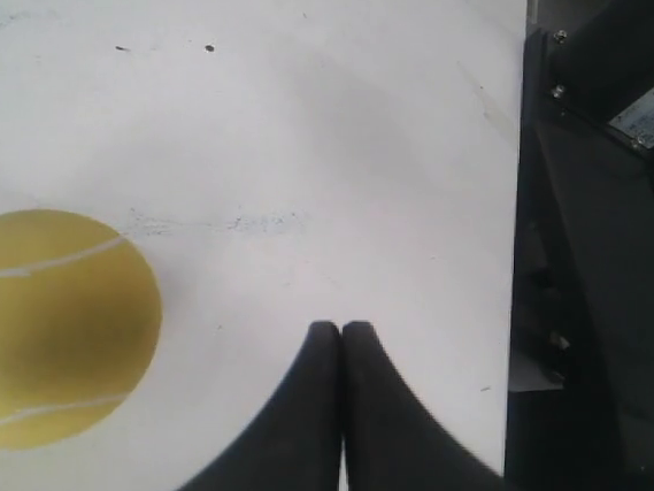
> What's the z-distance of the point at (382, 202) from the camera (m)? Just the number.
0.265
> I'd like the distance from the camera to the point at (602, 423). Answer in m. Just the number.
0.333
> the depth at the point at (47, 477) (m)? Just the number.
0.151
